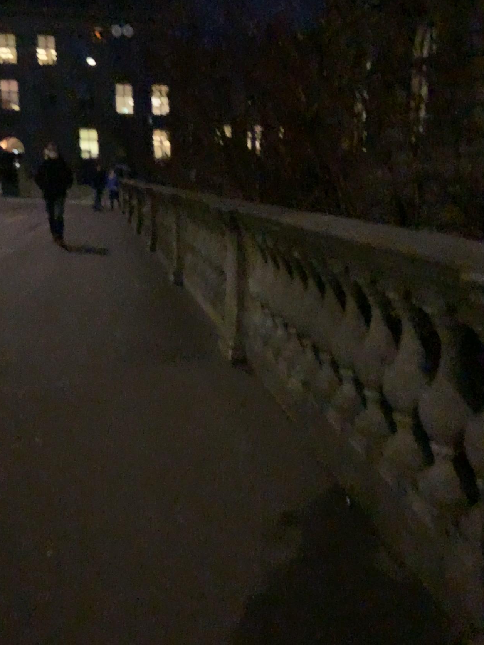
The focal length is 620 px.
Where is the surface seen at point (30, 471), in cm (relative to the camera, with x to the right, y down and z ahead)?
(-97, 68, 285)

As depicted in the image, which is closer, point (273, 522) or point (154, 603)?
point (154, 603)

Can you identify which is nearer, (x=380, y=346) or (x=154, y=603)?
(x=154, y=603)

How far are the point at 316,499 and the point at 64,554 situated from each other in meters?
0.98

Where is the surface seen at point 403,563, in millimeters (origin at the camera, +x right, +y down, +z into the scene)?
(523, 781, 2056)

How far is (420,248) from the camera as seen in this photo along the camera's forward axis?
6.20ft

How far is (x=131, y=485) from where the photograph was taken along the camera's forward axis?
2.72 metres

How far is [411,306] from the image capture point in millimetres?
2100

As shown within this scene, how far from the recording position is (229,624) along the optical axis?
6.18 ft

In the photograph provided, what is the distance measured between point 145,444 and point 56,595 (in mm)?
1128

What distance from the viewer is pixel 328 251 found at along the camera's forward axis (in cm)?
258

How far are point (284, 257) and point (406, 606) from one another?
76.4 inches

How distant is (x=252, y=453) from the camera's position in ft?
9.82

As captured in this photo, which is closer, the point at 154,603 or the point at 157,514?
the point at 154,603

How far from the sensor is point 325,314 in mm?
2981

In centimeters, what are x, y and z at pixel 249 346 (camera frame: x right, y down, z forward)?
(5, 16, 416)

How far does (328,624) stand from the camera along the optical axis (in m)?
1.87

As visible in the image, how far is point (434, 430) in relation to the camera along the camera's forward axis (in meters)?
2.07

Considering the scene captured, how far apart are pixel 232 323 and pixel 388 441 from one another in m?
2.26

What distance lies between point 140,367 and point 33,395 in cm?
77

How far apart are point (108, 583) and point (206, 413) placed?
148 centimetres
